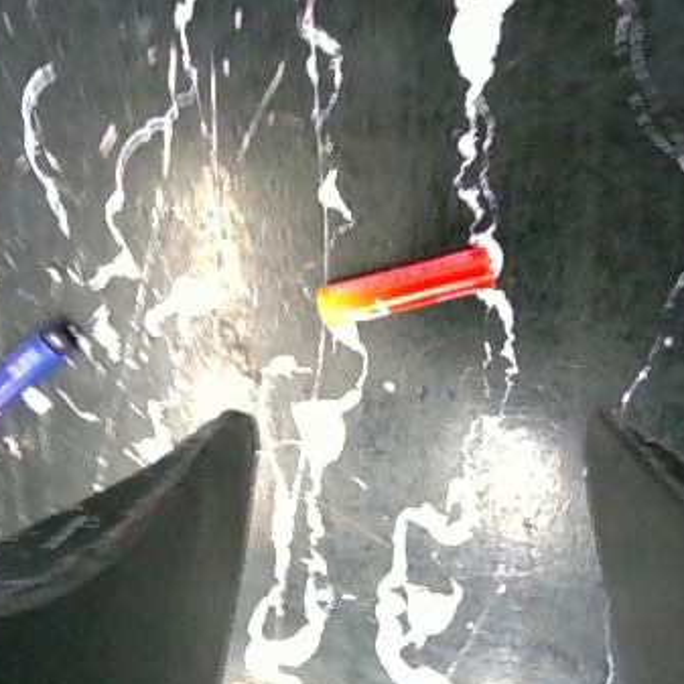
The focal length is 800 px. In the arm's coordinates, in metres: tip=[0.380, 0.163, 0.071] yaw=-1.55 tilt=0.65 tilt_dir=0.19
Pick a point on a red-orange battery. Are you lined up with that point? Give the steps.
Red-orange battery: pixel (457, 275)
Spot straight below the gripper: (454, 356)
Offset right in the image ≈ 0.002 m
Offset up in the image ≈ 0.022 m
Image right, in the arm's axes = (cos(yaw), sin(yaw)) = (cos(-1.55), sin(-1.55)) = (0.021, -1.000)
Image up, in the arm's axes = (-sin(yaw), cos(yaw)) = (1.000, 0.021)
Move = offset right × image right + offset up × image up = 0.002 × (0.021, -1.000) + 0.022 × (1.000, 0.021) = (0.022, -0.002) m
Target = tip + move = (0.380, 0.163) + (0.022, -0.002) = (0.402, 0.161) m
Length of the move = √(0.022² + (-0.002)²) = 0.022 m
Lined up (within 0.02 m)? 0.022 ≥ 0.02, so no
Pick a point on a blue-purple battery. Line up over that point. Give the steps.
Blue-purple battery: pixel (51, 342)
Spot straight below the gripper: (454, 356)
Offset right in the image ≈ -0.103 m
Offset up in the image ≈ 0.004 m
Image right, in the arm's axes = (cos(yaw), sin(yaw)) = (cos(-1.55), sin(-1.55)) = (0.021, -1.000)
Image up, in the arm's axes = (-sin(yaw), cos(yaw)) = (1.000, 0.021)
Move = offset right × image right + offset up × image up = -0.103 × (0.021, -1.000) + 0.004 × (1.000, 0.021) = (0.002, 0.103) m
Target = tip + move = (0.380, 0.163) + (0.002, 0.103) = (0.382, 0.266) m
Length of the move = √(0.002² + 0.103²) = 0.103 m
Lined up before the move (within 0.02 m)? 0.103 ≥ 0.02, so no
